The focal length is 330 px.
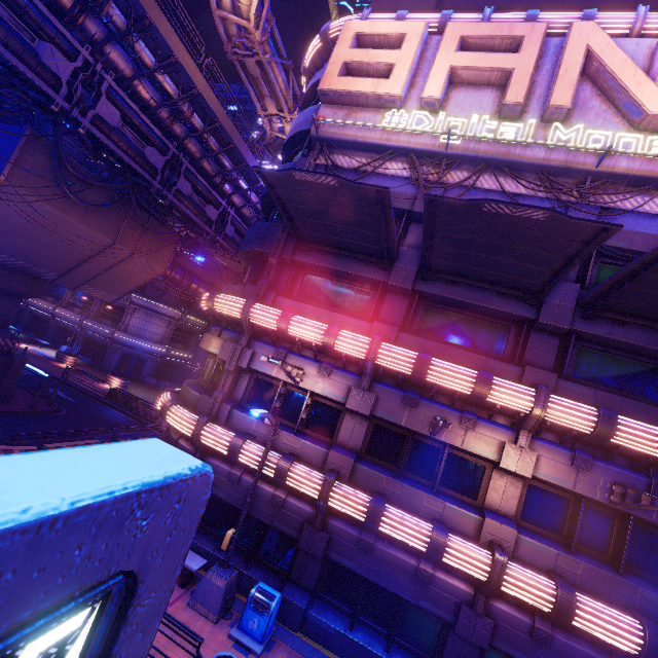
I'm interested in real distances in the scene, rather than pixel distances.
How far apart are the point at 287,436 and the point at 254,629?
17.4 feet

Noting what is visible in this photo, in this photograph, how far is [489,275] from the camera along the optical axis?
10.7 meters

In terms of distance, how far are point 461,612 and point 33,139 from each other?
24.4 meters

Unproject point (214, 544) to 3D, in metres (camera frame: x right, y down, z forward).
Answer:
(-4.12, 7.74, 11.82)

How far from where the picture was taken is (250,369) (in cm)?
1300

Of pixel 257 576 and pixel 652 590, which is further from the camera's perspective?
pixel 257 576

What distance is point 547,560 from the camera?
9188 millimetres

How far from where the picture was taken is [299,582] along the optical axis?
10969mm

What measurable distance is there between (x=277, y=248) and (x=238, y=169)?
10532 millimetres

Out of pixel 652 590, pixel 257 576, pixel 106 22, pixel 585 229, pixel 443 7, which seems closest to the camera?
pixel 585 229

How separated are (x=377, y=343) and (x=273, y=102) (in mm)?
20258

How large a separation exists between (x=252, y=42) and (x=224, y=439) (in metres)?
21.5

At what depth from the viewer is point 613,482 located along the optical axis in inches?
363

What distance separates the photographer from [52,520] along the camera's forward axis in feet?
2.23

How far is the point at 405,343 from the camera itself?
37.7ft

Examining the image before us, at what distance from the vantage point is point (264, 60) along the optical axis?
1919 centimetres

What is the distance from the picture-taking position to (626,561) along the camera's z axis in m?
9.31

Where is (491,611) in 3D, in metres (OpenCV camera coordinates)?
(4.57, 7.91, 9.22)

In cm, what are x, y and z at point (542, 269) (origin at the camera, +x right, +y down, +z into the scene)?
(611, -169, 943)

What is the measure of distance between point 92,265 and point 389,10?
2202 cm

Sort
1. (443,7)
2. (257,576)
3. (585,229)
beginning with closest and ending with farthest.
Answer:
(585,229) → (257,576) → (443,7)

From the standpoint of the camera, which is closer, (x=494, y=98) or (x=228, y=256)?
(x=494, y=98)

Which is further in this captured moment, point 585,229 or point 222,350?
point 222,350
